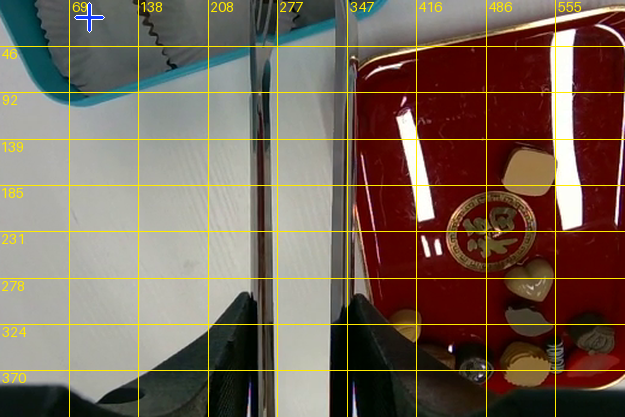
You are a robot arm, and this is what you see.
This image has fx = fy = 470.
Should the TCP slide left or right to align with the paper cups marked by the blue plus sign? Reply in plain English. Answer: The paper cups marked by the blue plus sign? left.
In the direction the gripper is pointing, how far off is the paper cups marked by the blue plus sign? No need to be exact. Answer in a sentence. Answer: The paper cups marked by the blue plus sign is 19 centimeters ahead.
